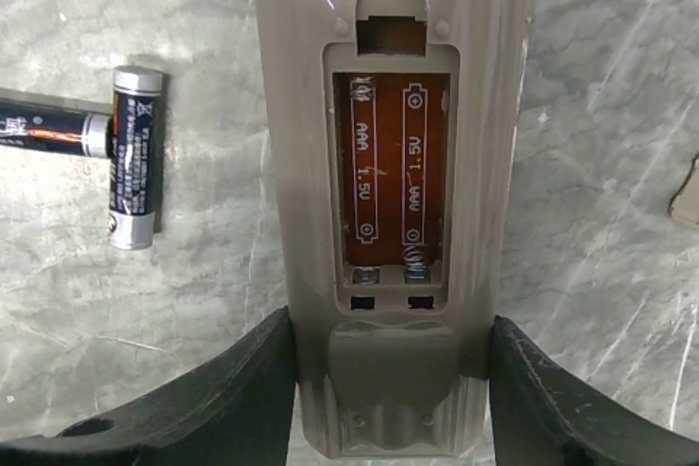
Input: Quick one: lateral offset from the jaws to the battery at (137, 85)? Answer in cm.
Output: Left: 5.6 cm.
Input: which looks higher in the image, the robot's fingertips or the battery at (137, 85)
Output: The battery at (137, 85).
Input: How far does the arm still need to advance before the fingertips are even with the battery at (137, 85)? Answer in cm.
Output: 2.5 cm.
